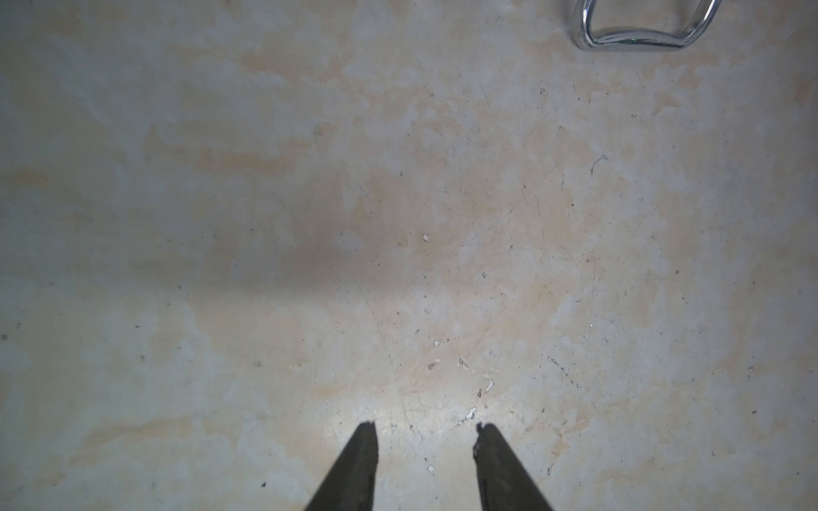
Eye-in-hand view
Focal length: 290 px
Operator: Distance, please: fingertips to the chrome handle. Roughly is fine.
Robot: Approximately 248 mm.
